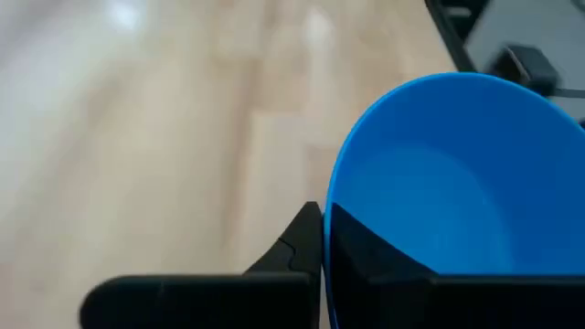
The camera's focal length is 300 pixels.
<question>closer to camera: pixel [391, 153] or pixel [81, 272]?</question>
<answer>pixel [391, 153]</answer>
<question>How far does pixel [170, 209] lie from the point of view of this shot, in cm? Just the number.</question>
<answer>18.6</answer>
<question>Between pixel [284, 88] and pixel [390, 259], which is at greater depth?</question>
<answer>pixel [284, 88]</answer>
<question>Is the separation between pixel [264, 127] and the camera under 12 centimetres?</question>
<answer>no</answer>
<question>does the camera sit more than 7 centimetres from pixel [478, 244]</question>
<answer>yes</answer>
